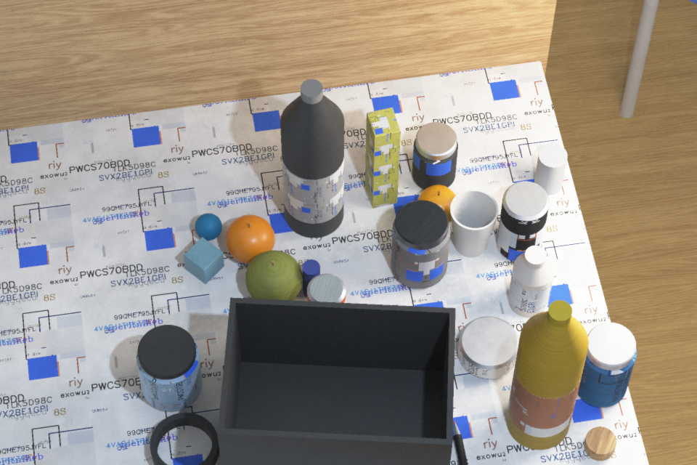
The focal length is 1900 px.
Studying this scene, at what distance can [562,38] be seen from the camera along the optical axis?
399.6 cm

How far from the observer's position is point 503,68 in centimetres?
293.8

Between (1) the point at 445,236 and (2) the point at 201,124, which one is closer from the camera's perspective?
(1) the point at 445,236

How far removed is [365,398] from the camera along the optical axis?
103.71 inches

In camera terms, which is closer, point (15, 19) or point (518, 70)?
point (15, 19)

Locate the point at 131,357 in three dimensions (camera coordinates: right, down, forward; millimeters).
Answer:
(-306, 176, 2669)

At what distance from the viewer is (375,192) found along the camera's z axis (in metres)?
2.77

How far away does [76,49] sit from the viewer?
2737mm

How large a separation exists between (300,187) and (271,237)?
0.10 metres

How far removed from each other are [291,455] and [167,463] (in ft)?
0.69

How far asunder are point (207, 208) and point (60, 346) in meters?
0.30

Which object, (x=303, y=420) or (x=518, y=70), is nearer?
(x=303, y=420)

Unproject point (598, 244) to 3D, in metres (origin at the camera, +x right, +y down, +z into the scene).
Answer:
(0.492, 0.024, 3.729)

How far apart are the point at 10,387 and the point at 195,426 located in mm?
267

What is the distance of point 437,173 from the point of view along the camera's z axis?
2770 mm

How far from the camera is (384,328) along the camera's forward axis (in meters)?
2.56

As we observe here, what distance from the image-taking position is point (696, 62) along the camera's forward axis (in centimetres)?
396.4
